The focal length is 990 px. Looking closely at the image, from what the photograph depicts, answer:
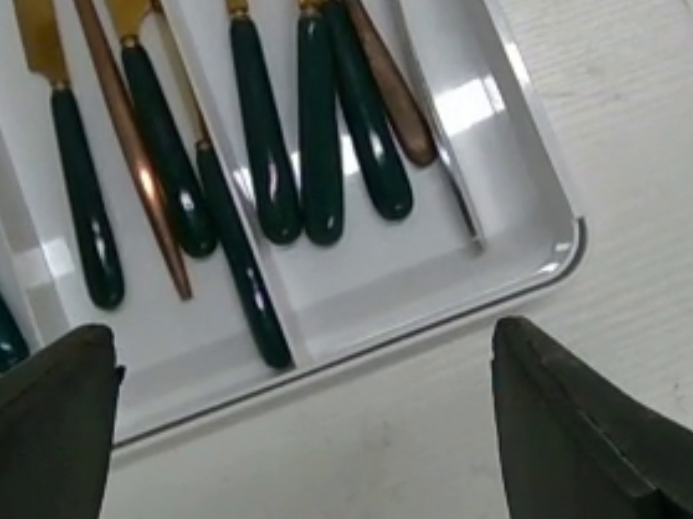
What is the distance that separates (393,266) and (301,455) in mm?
77

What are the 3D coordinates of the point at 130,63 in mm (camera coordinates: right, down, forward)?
(-79, -72, 355)

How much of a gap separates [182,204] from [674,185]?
0.178 metres

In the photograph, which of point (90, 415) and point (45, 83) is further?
point (45, 83)

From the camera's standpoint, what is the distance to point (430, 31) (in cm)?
35.4

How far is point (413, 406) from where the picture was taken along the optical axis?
0.360 meters

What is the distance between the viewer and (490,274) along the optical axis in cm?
35.4

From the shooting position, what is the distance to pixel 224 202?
0.349 m

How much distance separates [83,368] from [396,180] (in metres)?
0.228

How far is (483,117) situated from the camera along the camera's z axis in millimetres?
354

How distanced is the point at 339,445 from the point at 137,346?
0.268 feet

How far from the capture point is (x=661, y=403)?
1.169 ft

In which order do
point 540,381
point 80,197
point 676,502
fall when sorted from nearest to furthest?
point 676,502, point 540,381, point 80,197

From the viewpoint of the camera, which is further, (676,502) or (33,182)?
(33,182)

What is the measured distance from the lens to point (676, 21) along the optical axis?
0.356m

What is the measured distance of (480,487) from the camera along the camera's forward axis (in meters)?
0.359

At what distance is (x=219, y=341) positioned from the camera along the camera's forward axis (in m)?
0.358

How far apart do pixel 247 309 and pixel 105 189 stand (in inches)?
2.72

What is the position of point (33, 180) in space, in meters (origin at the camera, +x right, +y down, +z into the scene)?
(-0.116, -0.030, 0.362)

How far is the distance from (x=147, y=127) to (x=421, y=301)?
0.383 ft

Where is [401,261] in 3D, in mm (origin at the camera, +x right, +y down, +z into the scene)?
(20, 1, 355)

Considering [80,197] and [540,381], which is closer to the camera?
[540,381]

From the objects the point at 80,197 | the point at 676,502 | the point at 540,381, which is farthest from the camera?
the point at 80,197
